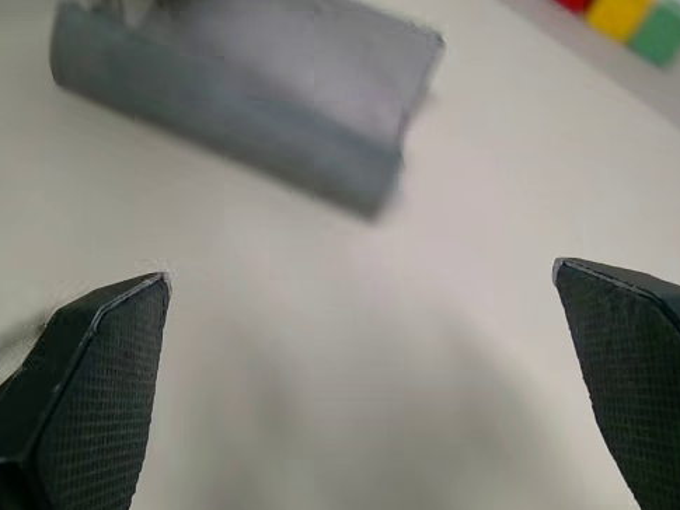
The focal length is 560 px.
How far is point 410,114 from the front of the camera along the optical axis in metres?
0.309

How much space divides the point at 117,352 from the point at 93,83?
19.1cm

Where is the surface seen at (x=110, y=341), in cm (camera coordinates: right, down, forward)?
(-3.1, 1.2, 7.3)

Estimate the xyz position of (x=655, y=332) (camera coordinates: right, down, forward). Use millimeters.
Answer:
(41, 10, 75)

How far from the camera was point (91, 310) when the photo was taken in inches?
2.84

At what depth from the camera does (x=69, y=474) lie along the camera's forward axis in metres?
0.061

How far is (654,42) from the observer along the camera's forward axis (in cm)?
48.8

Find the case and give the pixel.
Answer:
(246,81)

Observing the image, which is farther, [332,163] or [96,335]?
[332,163]

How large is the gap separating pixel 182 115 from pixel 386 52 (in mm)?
120

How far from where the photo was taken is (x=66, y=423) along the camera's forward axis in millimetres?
61

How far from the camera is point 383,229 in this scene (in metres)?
0.242

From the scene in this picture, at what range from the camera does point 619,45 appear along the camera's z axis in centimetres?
51.6

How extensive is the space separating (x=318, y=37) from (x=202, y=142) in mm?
98

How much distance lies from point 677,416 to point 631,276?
23mm

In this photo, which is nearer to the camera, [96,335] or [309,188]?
[96,335]

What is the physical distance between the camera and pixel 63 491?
0.059m

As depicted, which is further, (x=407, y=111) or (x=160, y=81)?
(x=407, y=111)
